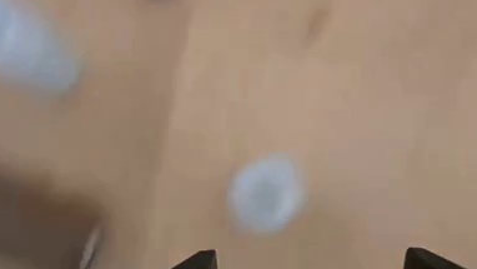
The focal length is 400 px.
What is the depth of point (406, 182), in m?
0.232
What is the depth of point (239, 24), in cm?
23.1
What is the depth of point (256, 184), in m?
0.233
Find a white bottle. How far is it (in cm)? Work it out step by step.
Location: (6, 39)
Edge pixels: (2, 75), (30, 7)
Span in pixels = sqrt((30 - 2)**2 + (75 - 7)**2) = 74 px
Actual span ~ 4.3 cm
Distance from the camera = focal length * actual span / span in pixels = 400 * 4.3 / 74 = 23.2 cm
